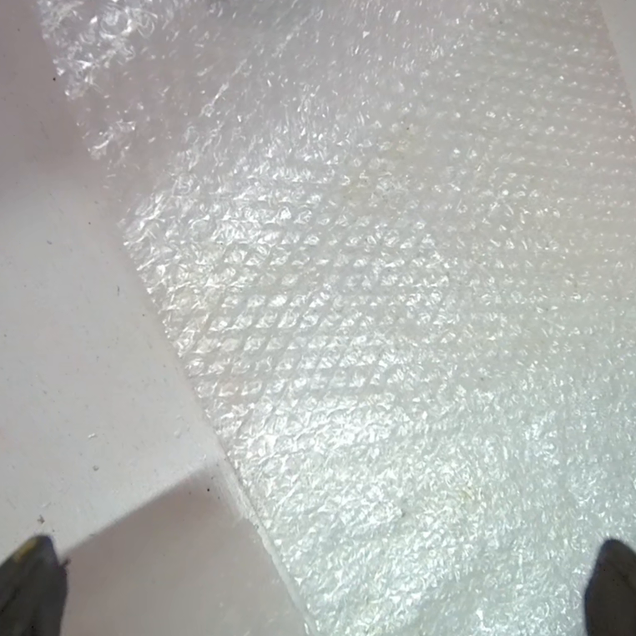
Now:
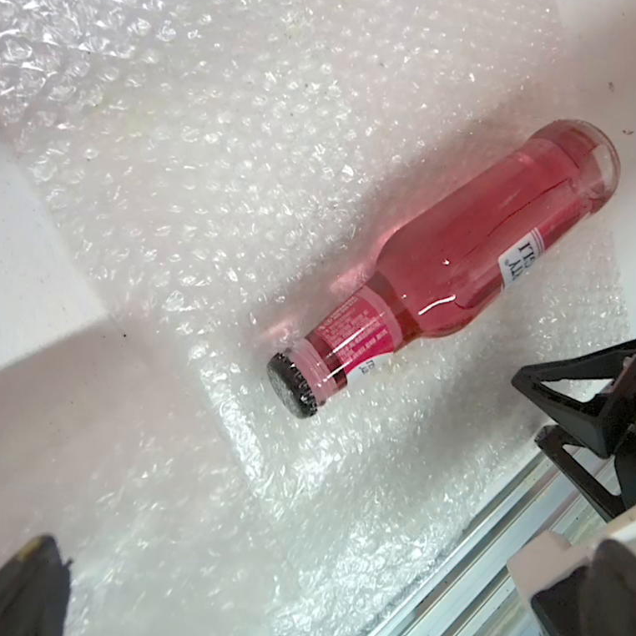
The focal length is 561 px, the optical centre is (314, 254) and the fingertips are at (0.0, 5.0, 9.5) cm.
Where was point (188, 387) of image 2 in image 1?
[263, 551]
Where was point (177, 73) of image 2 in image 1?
[292, 247]
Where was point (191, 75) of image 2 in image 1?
[303, 247]
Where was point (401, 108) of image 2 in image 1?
[489, 250]
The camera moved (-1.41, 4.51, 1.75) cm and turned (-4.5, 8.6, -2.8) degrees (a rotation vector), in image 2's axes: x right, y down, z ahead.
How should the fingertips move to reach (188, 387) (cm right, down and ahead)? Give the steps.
Same point in image 1: (263, 551)
Lens distortion: small, but non-square pixels can throw off triangulation
Depth: about 23.6 cm
Right of the camera: about -5.3 cm
Down from the camera: about 5.3 cm
Offset = (right, down, depth) - fingertips = (-5.3, 5.3, 23.6) - (0.0, 5.0, 9.5) = (-5.3, 0.3, 14.1) cm
If I closed now, would that point be between the fingertips? no
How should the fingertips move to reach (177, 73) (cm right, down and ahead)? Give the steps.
Same point in image 1: (292, 247)
Lens distortion: small, but non-square pixels can throw off triangulation
Depth: about 22.4 cm
Right of the camera: about -5.5 cm
Down from the camera: about -6.8 cm
Offset = (right, down, depth) - fingertips = (-5.5, -6.8, 22.4) - (0.0, 5.0, 9.5) = (-5.5, -11.8, 12.9) cm
If I closed now, would that point be between the fingertips? no
